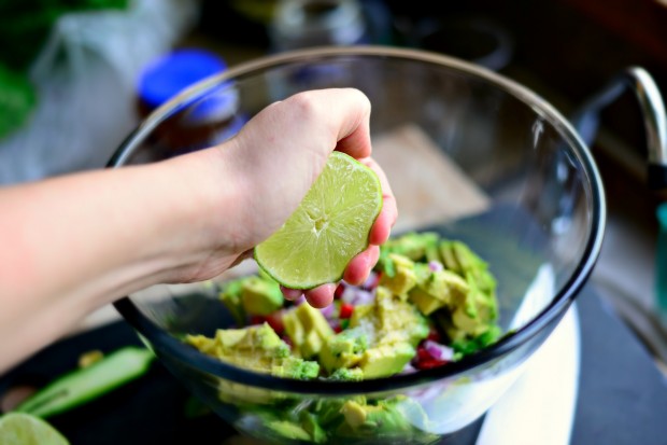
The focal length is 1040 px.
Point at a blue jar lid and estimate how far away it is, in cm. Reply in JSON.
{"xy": [176, 74], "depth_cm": 80.1}
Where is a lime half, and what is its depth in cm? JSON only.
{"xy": [324, 226], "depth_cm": 42.3}
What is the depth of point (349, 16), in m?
0.914
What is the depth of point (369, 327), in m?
0.446
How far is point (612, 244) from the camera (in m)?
0.757
